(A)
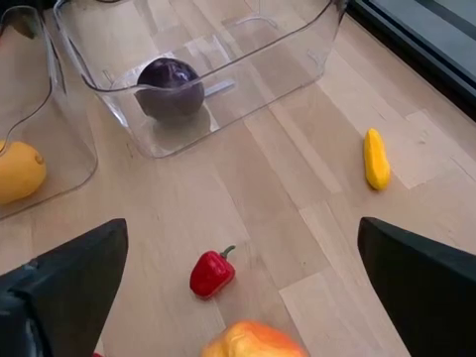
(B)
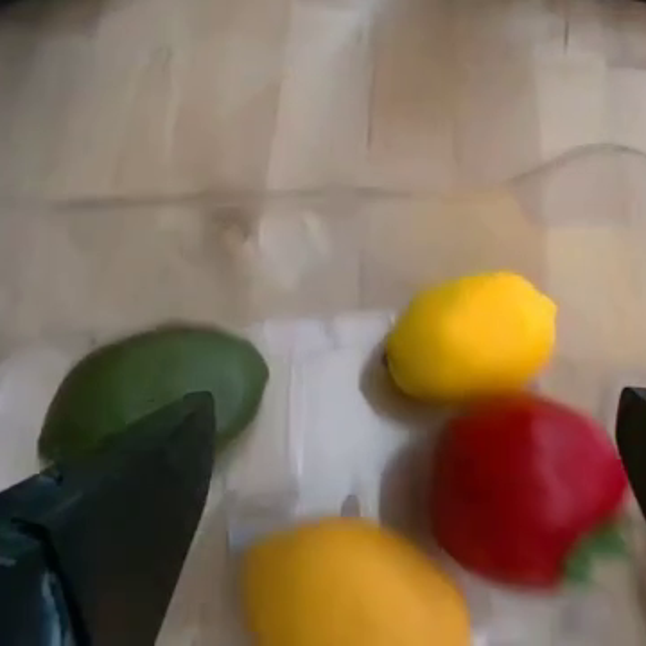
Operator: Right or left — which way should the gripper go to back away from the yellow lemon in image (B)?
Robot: Left
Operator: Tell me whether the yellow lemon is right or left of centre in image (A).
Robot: Left
